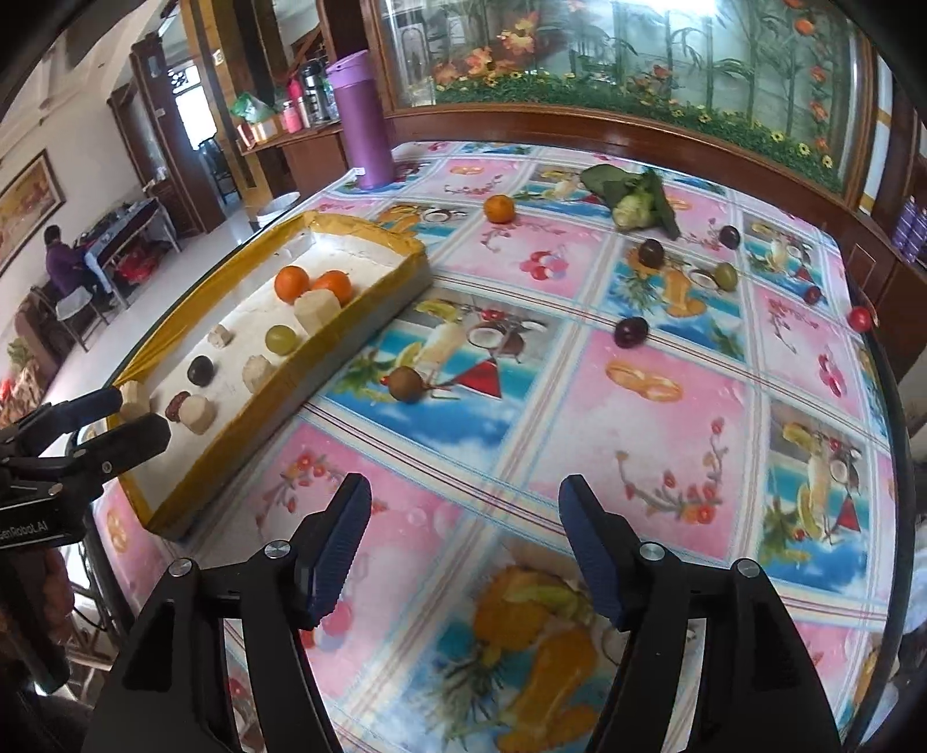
the small brown round fruit at (404, 383) depth (from camera): 0.207 m
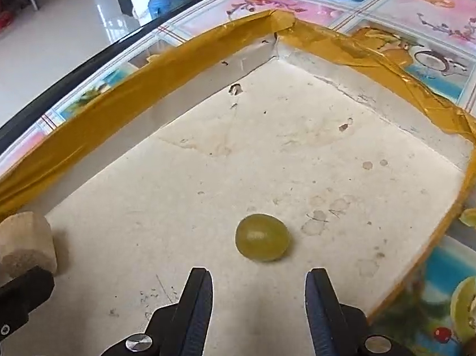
the round green grape at (263, 237) depth (from camera): 0.164 m
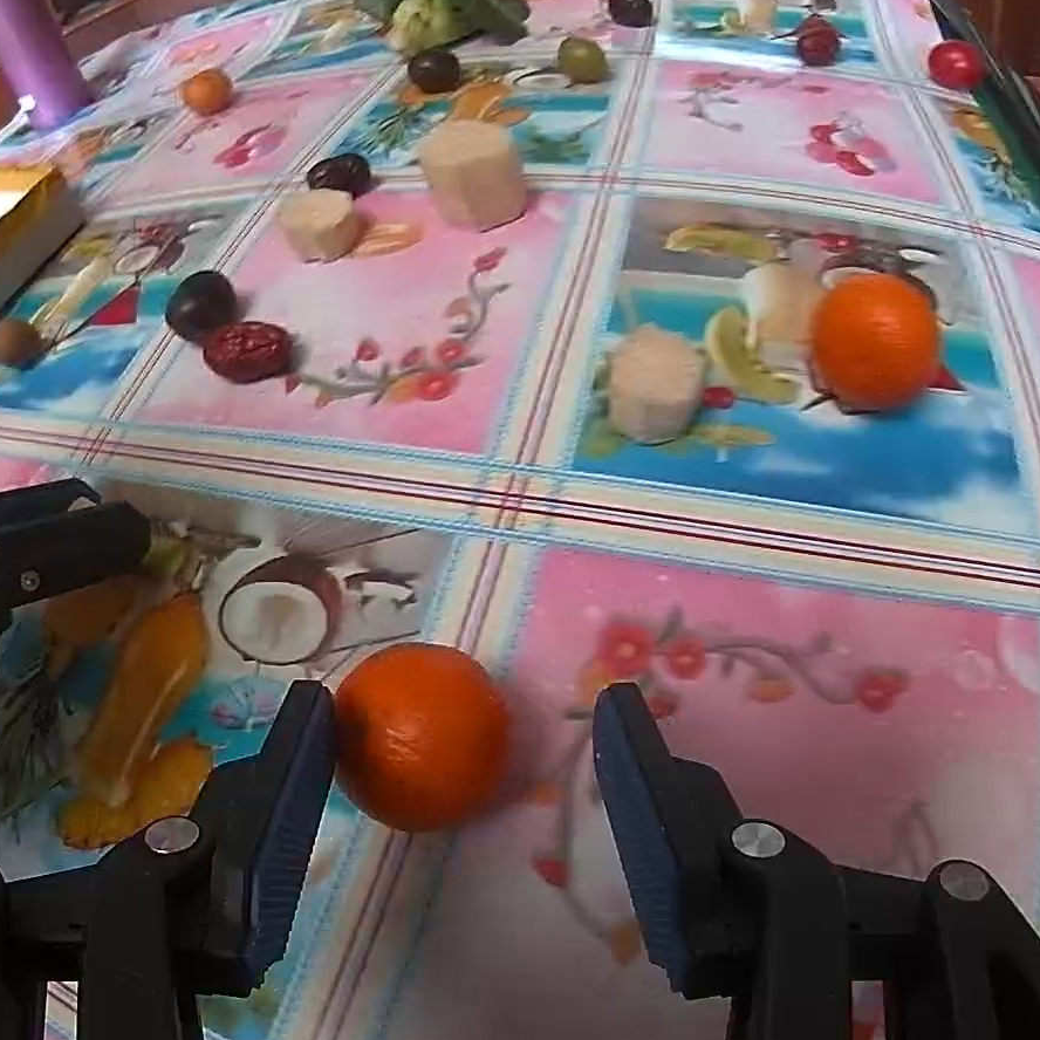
the cream chunk at (652, 381) depth (from camera): 0.165 m
